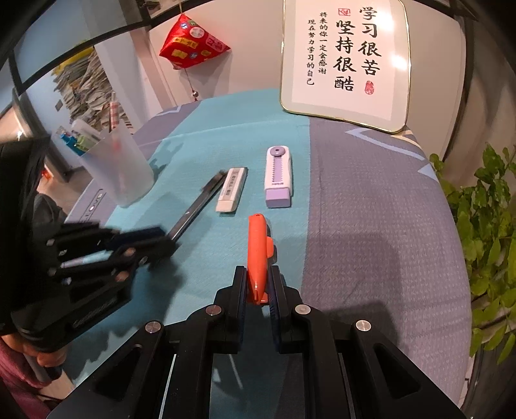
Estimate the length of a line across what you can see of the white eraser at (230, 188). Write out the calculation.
Actual size ≈ 1.9 cm
Edge pixels: (222, 186), (241, 192)
Size in pixels = √((241 - 222)² + (192 - 186)²) = 20 px
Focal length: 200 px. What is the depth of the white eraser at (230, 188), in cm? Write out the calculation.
Depth = focal length × actual size / size in pixels = 200 × 1.9 / 20 = 19.0 cm
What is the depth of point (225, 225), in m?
0.169
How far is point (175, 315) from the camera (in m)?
0.128
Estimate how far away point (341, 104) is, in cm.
22.4
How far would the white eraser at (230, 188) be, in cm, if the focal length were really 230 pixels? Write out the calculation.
Depth = focal length × actual size / size in pixels = 230 × 1.9 / 20 = 21.9 cm
